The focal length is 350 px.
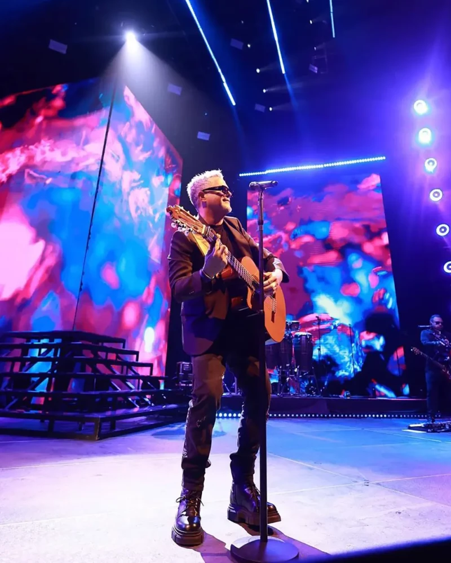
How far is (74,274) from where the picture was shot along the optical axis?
20.7 ft

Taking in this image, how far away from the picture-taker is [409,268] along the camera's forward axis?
911 cm

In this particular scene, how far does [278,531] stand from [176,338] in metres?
8.05

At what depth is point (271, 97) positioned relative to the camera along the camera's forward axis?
29.7 feet

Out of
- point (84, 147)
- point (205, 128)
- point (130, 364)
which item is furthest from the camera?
point (205, 128)

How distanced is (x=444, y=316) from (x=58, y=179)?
30.0 feet

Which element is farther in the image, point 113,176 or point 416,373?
point 416,373

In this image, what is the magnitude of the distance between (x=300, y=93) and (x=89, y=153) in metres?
5.51

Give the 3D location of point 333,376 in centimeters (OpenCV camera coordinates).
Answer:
(275, 242, 891)

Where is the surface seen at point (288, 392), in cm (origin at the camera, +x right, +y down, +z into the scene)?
(154, 272, 859)

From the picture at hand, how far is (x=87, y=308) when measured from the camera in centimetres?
634

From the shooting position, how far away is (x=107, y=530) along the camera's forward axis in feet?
5.06

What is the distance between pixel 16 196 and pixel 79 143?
1.66m

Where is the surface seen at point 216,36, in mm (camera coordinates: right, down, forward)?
(-199, -5246, 7500)

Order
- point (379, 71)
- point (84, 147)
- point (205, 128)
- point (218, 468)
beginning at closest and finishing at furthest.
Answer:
point (218, 468) < point (84, 147) < point (379, 71) < point (205, 128)

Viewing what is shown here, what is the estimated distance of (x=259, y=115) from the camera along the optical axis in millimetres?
9539

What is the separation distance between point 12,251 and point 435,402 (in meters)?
8.09

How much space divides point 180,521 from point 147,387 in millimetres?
4824

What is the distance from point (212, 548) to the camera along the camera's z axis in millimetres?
1429

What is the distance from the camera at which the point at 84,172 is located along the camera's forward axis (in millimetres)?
6805

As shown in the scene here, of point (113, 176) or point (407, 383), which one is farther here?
point (407, 383)

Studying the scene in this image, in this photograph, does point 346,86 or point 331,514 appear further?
point 346,86

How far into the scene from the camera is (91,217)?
6531mm
